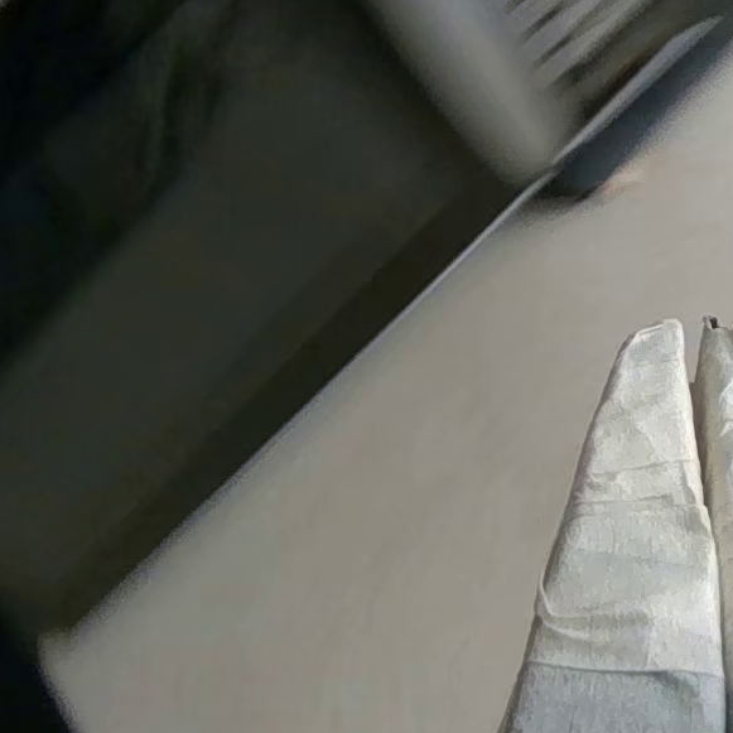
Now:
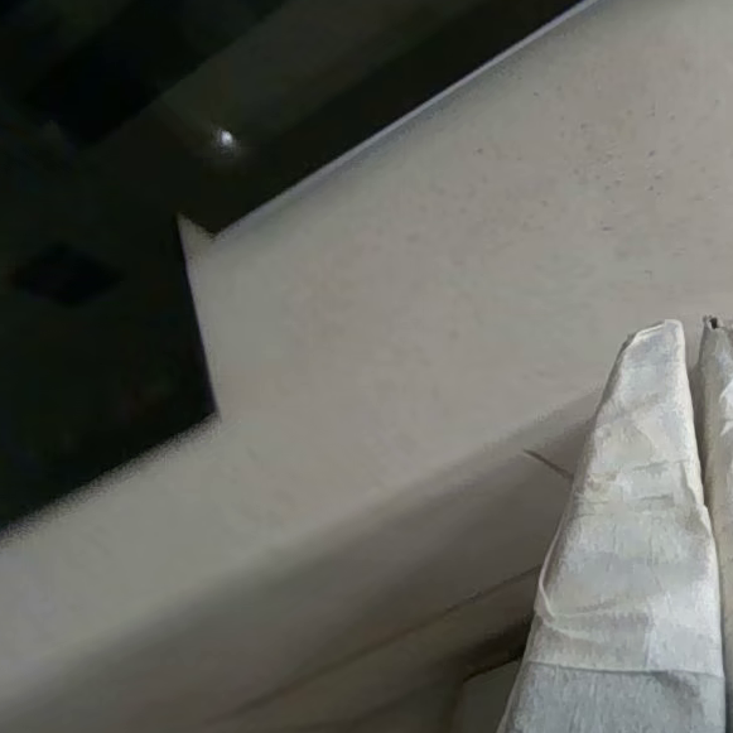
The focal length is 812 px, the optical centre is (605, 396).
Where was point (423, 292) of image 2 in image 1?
[349, 630]
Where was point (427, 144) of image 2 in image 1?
[307, 442]
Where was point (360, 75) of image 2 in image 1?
[219, 424]
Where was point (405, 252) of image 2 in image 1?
[315, 583]
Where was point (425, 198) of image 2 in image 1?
[323, 511]
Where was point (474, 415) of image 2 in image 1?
out of view
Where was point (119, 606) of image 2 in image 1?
out of view
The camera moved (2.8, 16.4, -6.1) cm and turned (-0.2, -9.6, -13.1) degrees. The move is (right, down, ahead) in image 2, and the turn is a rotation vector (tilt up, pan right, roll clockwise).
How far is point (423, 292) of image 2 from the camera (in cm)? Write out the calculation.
Match in image 1: (349, 630)
Lens distortion: small
Corrected for the turn = (349, 630) rotated by (0.2, 9.6, 13.1) degrees = (448, 571)
Shift in y = 571 - 292 = 279 px
Pixels from centre = 571 - 396 = 175 px
Depth = (focal length * move down - pixels from centre * move ahead) / shift = (812 * 16.4 - 175 * (-6.1)) / 279 = (13316.8 - (-1067.5)) / 279 = 14384.3 / 279 = 51.6 cm
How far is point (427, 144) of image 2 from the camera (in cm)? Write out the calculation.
Match in image 1: (307, 442)
Lens distortion: small
Corrected for the turn = (307, 442) rotated by (0.2, 9.6, 13.1) degrees = (450, 387)
Shift in y = 387 - 144 = 243 px
Pixels from centre = 387 - 396 = -9 px
Depth = (focal length * move down - pixels from centre * move ahead) / shift = (812 * 16.4 - (-9) * (-6.1)) / 243 = (13316.8 - 54.9) / 243 = 13261.9 / 243 = 54.6 cm
